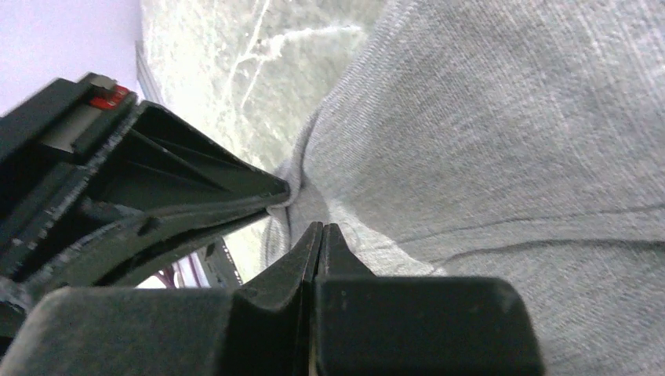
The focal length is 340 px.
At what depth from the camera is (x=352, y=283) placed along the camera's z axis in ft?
0.110

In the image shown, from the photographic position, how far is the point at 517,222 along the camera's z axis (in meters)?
0.101

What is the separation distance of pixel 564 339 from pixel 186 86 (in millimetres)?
429

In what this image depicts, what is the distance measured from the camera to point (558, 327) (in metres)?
0.102

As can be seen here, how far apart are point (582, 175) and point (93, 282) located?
0.485ft

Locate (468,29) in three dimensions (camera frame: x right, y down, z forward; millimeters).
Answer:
(34, -41, 87)

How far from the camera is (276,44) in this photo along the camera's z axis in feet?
0.736

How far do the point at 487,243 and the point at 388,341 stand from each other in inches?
3.66

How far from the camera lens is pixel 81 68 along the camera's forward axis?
564mm

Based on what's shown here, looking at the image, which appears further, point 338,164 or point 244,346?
point 338,164

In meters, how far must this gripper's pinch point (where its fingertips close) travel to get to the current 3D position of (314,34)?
0.112

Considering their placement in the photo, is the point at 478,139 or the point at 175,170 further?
the point at 175,170

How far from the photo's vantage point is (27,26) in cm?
48.2

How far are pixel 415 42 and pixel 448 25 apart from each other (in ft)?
0.035

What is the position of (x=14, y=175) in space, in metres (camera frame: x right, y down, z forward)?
(-0.104, -0.004, 0.108)

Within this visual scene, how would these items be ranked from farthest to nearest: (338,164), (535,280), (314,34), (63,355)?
1. (314,34)
2. (338,164)
3. (535,280)
4. (63,355)

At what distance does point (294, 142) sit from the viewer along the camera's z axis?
23.1 centimetres

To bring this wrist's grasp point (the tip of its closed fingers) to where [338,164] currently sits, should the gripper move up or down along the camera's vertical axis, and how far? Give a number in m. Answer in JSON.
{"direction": "up", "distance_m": 0.028}

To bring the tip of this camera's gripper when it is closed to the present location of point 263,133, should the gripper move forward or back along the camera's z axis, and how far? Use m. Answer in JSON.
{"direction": "forward", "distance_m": 0.116}

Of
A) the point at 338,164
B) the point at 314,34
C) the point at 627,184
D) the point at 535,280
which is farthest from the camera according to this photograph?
the point at 314,34

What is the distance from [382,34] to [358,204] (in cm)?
7.1

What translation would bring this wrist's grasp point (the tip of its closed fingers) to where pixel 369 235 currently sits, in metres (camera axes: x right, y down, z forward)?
(0.020, 0.004, 0.008)

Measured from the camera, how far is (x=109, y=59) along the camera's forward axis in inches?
22.76

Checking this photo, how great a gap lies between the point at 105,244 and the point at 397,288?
0.108 metres

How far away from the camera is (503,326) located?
0.031 meters

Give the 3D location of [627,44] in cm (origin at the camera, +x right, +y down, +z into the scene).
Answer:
(6.2, -3.1, 7.3)

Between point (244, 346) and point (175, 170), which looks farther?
point (175, 170)
